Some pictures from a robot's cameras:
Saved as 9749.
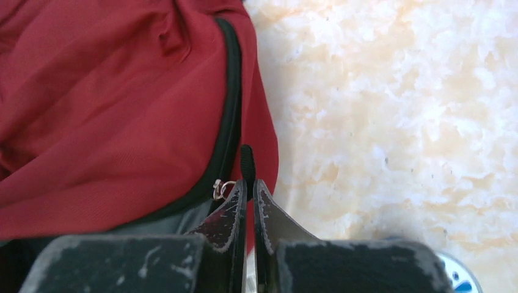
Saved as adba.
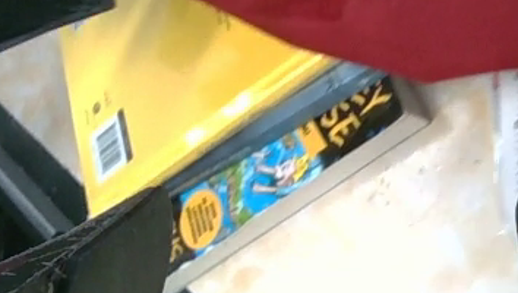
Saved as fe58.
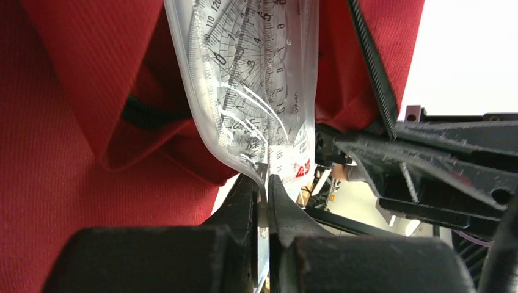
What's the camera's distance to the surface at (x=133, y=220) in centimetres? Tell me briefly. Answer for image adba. The surface at (x=133, y=220) sits 12.6 cm from the camera.
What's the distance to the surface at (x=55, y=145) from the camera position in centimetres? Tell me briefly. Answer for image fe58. The surface at (x=55, y=145) sits 8.8 cm from the camera.
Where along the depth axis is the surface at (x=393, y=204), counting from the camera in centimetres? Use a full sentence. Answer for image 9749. The camera sees the surface at (x=393, y=204) at a depth of 26.1 cm.
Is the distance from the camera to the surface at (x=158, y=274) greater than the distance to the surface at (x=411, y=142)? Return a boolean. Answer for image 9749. false
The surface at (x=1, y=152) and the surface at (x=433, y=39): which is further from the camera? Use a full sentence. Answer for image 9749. Between the surface at (x=1, y=152) and the surface at (x=433, y=39), the one lying at greater depth is the surface at (x=433, y=39).
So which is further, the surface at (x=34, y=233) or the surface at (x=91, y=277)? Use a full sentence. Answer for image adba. Of the surface at (x=34, y=233) and the surface at (x=91, y=277), the one sitting further away is the surface at (x=34, y=233).
